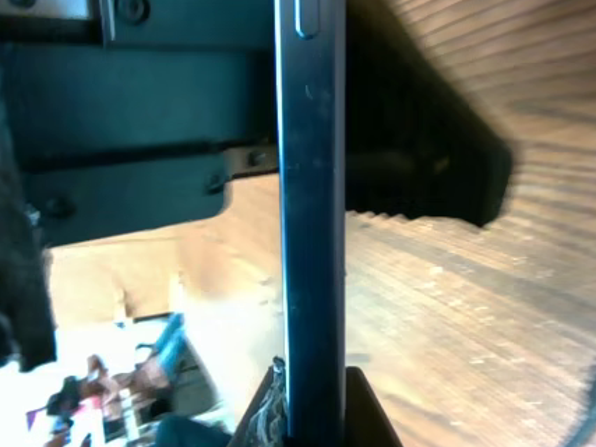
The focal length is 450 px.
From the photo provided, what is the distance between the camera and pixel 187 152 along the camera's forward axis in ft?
0.395

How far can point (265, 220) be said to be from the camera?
1.475ft

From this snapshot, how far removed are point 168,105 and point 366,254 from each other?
20.3 cm

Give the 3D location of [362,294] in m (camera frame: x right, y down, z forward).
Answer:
(0.044, 0.047, 0.302)

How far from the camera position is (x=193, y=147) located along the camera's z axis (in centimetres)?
12.1

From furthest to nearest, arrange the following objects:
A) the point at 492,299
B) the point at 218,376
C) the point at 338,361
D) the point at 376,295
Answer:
the point at 218,376, the point at 376,295, the point at 492,299, the point at 338,361

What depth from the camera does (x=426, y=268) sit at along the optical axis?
24.2 centimetres

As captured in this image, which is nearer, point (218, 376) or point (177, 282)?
point (218, 376)

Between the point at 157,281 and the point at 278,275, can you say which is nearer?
the point at 278,275

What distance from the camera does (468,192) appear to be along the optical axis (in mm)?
97

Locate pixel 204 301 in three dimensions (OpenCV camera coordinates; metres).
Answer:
(-0.144, 0.121, 0.717)

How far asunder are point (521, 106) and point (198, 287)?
630mm

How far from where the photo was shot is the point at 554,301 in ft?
0.571

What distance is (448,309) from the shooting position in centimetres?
22.9

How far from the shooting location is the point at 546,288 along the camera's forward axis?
0.580 feet

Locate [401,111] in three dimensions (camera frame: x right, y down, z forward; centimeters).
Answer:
(2.6, -2.8, 11.2)

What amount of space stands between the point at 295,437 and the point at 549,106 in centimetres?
16.2

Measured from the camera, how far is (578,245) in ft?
0.534

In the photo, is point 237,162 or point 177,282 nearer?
point 237,162

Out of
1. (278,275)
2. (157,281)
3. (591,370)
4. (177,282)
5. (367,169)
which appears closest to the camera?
(367,169)

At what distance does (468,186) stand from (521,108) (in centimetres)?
10.6

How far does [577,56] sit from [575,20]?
1.3 cm
